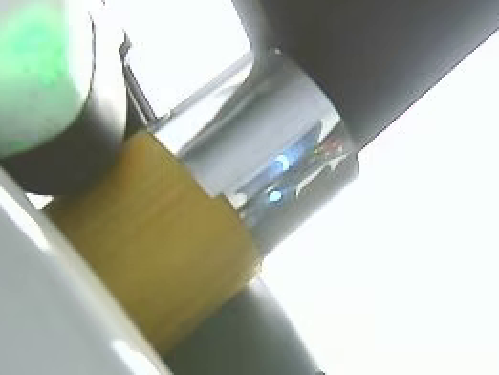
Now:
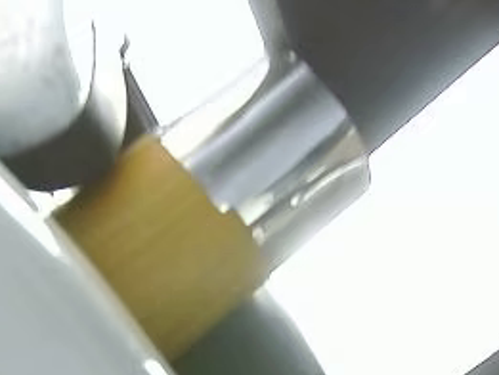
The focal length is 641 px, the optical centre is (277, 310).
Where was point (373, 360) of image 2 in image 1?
out of view
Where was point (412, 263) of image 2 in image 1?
out of view
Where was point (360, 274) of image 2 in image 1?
out of view
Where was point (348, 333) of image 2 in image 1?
out of view
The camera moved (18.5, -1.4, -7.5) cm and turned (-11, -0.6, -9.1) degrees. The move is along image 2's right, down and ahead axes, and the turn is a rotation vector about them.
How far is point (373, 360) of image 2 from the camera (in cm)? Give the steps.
Same point in image 1: out of view, so can't triangulate
Depth by eye: about 68.5 cm
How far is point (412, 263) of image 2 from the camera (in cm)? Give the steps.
Same point in image 1: out of view, so can't triangulate
Depth by eye: about 61.0 cm
